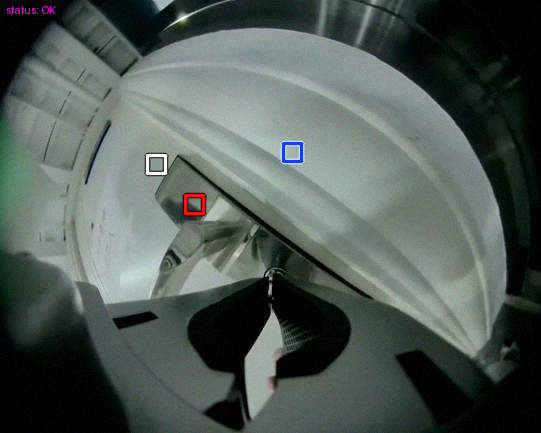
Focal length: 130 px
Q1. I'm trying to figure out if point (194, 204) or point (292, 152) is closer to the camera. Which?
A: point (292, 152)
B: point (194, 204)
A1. A

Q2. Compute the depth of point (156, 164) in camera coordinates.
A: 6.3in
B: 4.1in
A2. A

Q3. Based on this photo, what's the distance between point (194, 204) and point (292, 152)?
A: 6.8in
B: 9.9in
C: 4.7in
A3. C

